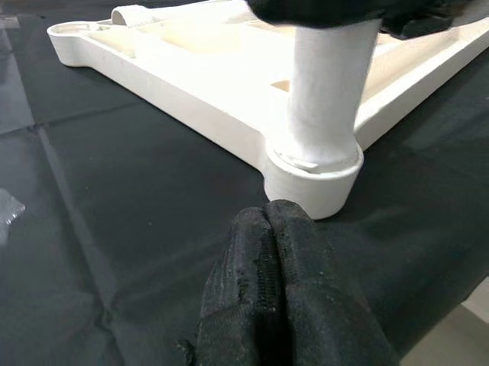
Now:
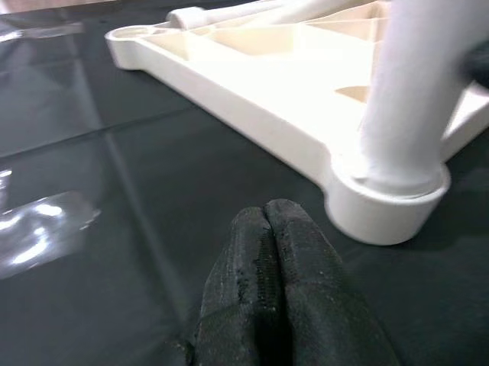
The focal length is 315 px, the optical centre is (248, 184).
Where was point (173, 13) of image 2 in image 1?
[116, 10]
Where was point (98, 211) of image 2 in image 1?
[23, 207]
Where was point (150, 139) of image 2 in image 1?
[88, 133]
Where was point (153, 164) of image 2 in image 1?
[89, 158]
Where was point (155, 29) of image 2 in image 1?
[98, 25]
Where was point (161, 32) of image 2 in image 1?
[104, 29]
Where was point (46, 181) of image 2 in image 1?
out of view
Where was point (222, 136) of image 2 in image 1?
[164, 129]
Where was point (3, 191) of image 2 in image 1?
out of view
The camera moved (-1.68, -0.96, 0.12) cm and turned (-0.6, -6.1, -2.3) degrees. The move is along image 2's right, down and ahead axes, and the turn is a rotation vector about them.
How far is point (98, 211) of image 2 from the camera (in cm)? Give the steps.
In image 1: (23, 207)
Lens distortion: small
With the camera's turn undone = (23, 207) rotated by (0.6, 6.1, 2.3) degrees = (70, 194)
Shift in x = 70 − 98 = -28 px
Pixels from centre = 70 − 248 = -178 px
Depth = (focal length × move right − pixels from centre × move ahead) ÷ shift = (315 × (-1.68) − (-178) × 0.12) ÷ (-28) = (-529.2 − (-21.36)) ÷ (-28) = -507.84 ÷ (-28) = 18.1 cm
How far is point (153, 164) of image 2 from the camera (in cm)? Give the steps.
In image 1: (89, 158)
Lens distortion: small
With the camera's turn undone = (89, 158) rotated by (0.6, 6.1, 2.3) degrees = (130, 151)
Shift in x = 130 − 153 = -23 px
Pixels from centre = 130 − 248 = -118 px
Depth = (focal length × move right − pixels from centre × move ahead) ÷ shift = (315 × (-1.68) − (-118) × 0.12) ÷ (-23) = (-529.2 − (-14.16)) ÷ (-23) = -515.04 ÷ (-23) = 22.4 cm
